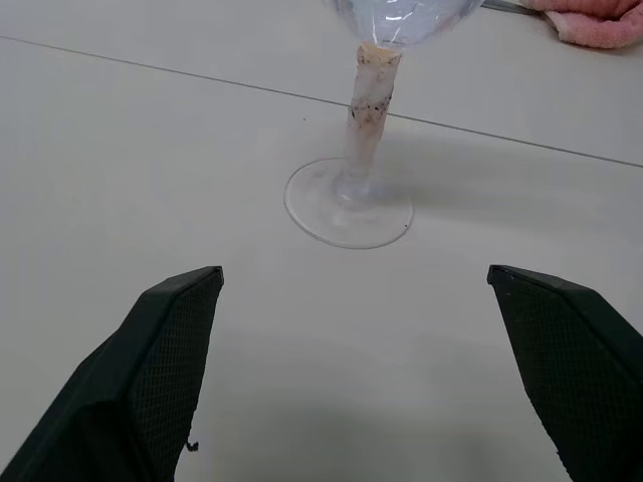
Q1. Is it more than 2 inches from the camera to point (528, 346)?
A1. yep

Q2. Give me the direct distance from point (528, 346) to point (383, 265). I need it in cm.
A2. Around 11.4 centimeters.

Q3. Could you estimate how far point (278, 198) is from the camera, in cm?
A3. It's roughly 22.3 centimeters from the lens.

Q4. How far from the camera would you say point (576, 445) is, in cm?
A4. The camera is 7.0 centimeters from point (576, 445).

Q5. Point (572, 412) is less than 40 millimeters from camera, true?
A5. nope

